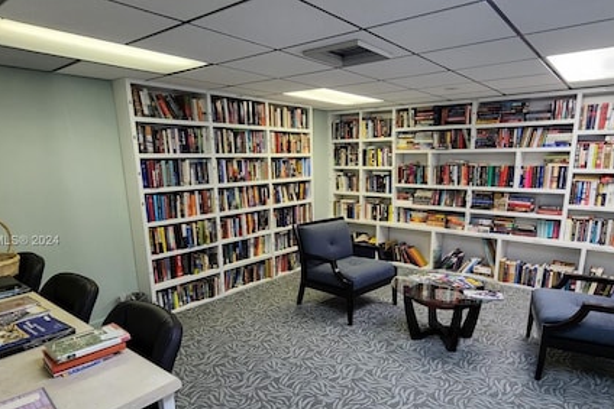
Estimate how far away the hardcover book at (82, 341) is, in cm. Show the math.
Edge pixels: (47, 355), (125, 330)
Real size ≈ 31.1 cm
Size in the image = √((125 - 47)² + (355 - 330)²) = 82 px
Focal length ≈ 380 px
Distance = focal length × real size / size in the image = 380 × 31.1 / 82 = 144.1 cm
